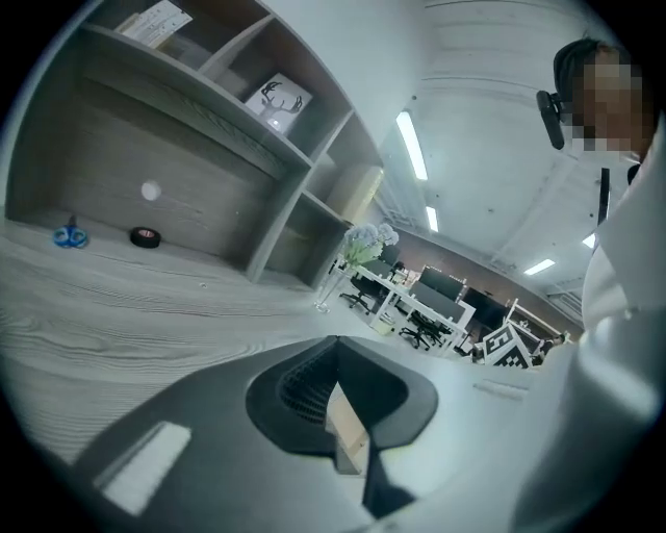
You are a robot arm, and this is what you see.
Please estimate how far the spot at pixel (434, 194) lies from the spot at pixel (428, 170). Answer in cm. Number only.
71.2
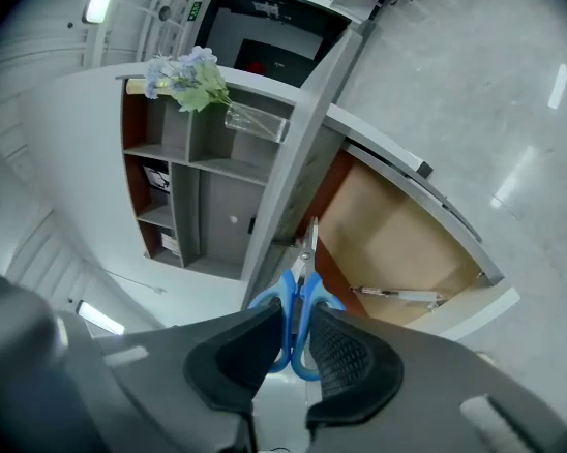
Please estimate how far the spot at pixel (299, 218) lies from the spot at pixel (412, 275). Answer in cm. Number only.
19.1
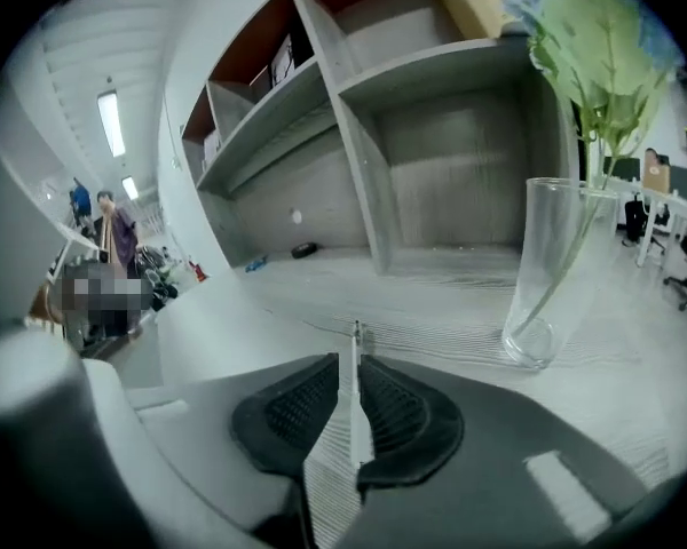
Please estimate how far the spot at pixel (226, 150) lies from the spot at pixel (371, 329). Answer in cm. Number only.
49.5
